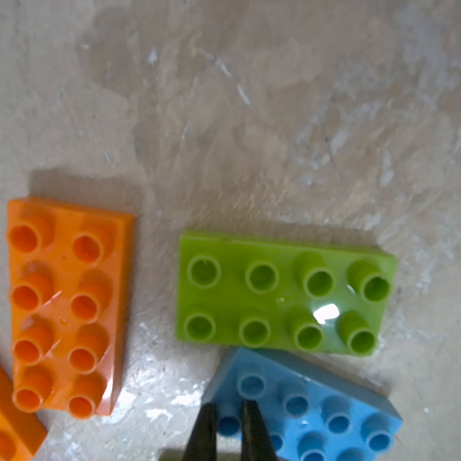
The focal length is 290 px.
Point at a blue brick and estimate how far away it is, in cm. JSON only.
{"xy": [333, 424], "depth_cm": 9.3}
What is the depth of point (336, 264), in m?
0.075
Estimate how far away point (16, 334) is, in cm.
8.0
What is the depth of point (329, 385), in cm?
9.0
